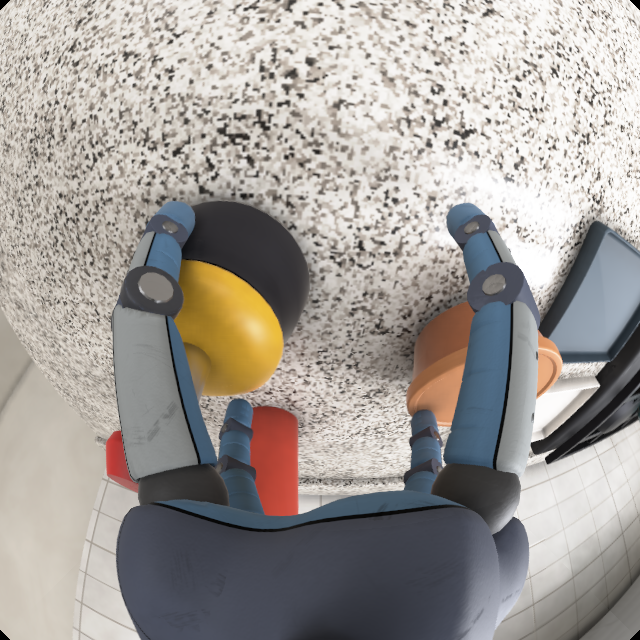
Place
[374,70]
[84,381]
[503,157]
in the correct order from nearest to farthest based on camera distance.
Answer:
[374,70] < [503,157] < [84,381]

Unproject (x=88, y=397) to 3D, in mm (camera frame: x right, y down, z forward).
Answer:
(-334, 112, 274)

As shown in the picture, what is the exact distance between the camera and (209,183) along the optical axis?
0.120m

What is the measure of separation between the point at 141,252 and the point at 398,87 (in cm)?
12.9

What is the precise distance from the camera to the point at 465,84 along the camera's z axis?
0.082 meters

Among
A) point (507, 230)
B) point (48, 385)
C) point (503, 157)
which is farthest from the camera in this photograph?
point (48, 385)

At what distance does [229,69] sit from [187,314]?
11.6 cm

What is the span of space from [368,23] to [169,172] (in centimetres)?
12.7

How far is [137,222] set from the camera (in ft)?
0.428

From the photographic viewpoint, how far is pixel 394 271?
0.155 metres

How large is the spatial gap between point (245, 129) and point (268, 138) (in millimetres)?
13

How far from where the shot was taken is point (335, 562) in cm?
2.0

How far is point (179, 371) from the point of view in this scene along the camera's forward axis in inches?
2.05

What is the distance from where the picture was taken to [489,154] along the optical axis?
0.105 metres

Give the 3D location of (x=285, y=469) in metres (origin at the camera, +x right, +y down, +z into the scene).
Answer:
(-0.029, 0.128, 0.204)

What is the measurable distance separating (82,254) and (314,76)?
19.2 centimetres

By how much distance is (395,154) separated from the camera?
0.366ft

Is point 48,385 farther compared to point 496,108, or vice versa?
point 48,385

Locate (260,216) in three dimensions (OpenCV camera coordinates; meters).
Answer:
(-0.029, -0.050, 0.121)

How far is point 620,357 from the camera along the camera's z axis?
0.671 ft

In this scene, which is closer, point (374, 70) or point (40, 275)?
point (374, 70)

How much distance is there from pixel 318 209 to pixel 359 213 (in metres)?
0.022

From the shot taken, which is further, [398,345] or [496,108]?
[398,345]
